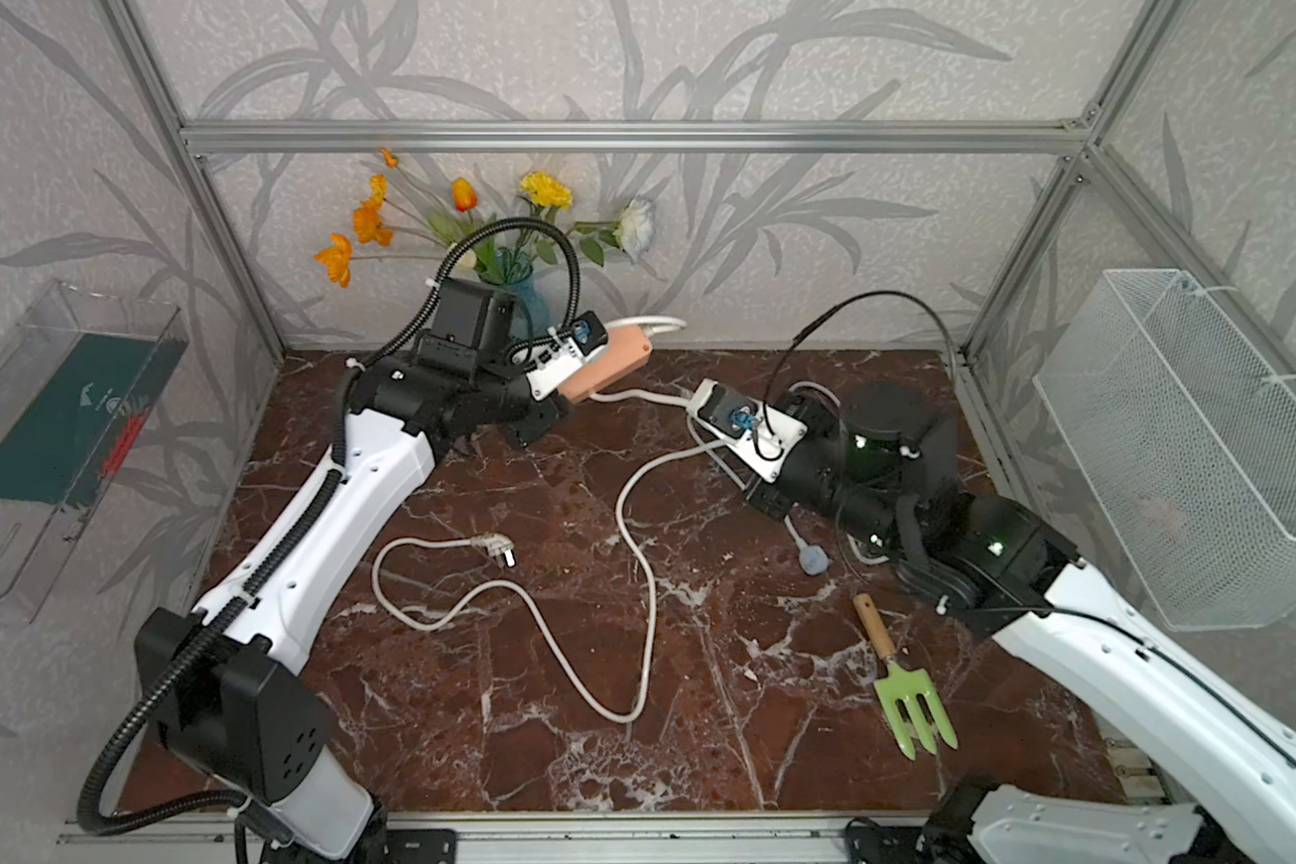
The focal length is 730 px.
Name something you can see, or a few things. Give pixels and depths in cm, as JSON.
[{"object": "white wire mesh basket", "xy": [1238, 522], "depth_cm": 62.6}]
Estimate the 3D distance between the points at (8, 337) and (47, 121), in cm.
23.9
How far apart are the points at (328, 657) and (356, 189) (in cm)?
63.5
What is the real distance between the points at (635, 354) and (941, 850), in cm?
54.5
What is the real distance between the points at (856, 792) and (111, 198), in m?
1.090
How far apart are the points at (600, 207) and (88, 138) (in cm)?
62.9
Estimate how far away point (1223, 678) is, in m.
0.788
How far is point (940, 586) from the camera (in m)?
0.465
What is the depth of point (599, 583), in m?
0.964
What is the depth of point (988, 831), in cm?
62.1
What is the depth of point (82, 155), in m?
0.814
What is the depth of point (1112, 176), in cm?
91.6
